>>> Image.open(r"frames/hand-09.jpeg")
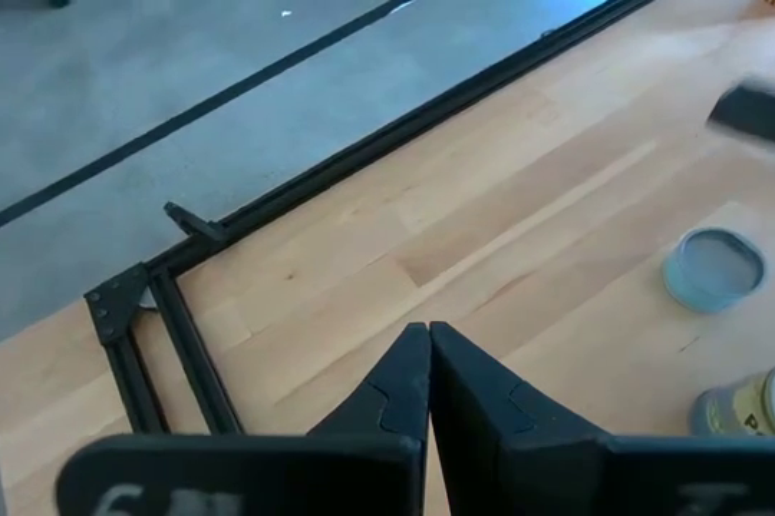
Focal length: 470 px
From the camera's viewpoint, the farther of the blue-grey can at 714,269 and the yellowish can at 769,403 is the blue-grey can.
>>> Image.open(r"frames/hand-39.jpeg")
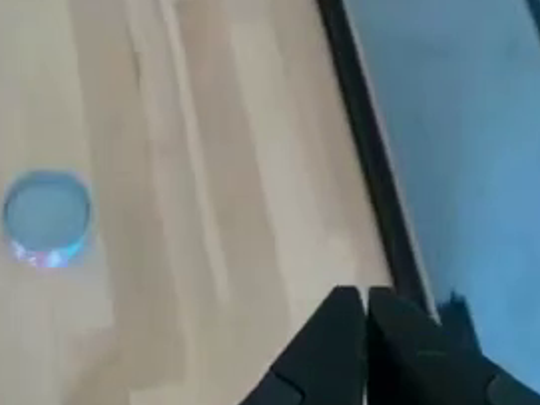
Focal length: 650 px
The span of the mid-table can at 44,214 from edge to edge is 6 cm.
